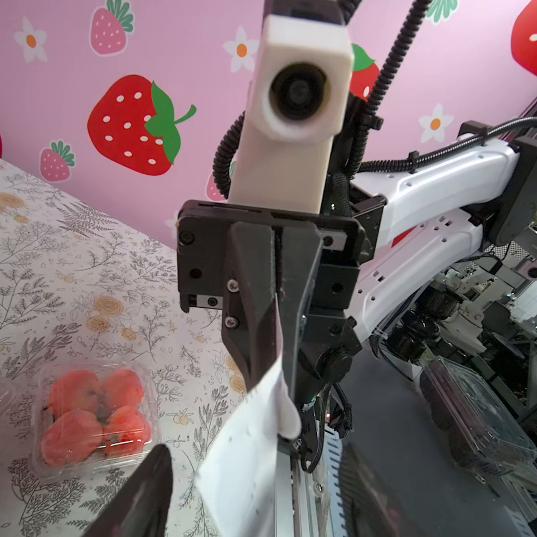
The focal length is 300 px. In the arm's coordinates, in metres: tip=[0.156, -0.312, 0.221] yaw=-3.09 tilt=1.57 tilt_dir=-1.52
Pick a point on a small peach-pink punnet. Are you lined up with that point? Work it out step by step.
Small peach-pink punnet: pixel (96, 418)
Spot straight below the gripper: (260, 453)
Error right in the picture ≈ -0.074 m
Error up in the picture ≈ 0.121 m
Picture right, in the arm's axes = (cos(yaw), sin(yaw)) = (cos(-3.09), sin(-3.09)) = (-0.999, -0.052)
Picture up, in the arm's axes = (-sin(yaw), cos(yaw)) = (0.052, -0.999)
Move = error right × picture right + error up × picture up = -0.074 × (-0.999, -0.052) + 0.121 × (0.052, -0.999) = (0.080, -0.117) m
New position = tip + move = (0.156, -0.312) + (0.080, -0.117) = (0.236, -0.429) m
Distance to move = √(0.080² + (-0.117)²) = 0.142 m
Lined up (within 0.02 m)? 0.142 ≥ 0.02, so no
